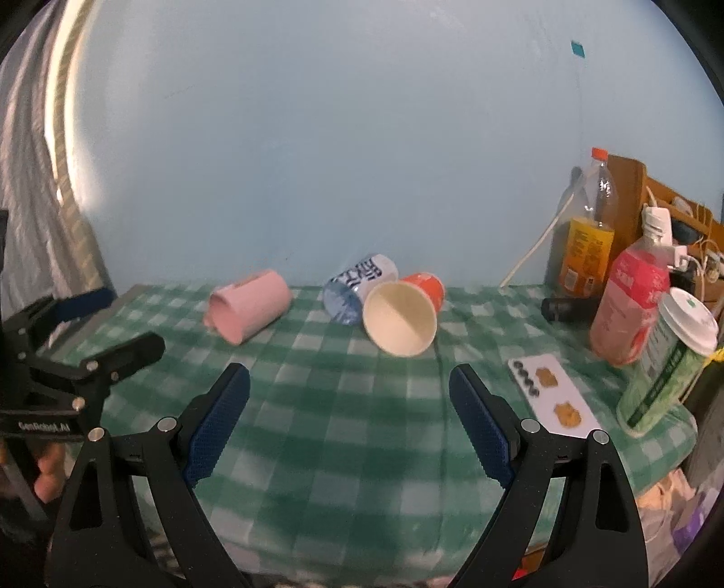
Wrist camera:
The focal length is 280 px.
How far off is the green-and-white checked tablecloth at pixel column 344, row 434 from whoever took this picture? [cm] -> 22
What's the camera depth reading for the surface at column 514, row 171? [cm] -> 35
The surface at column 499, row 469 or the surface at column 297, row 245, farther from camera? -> surface at column 297, row 245
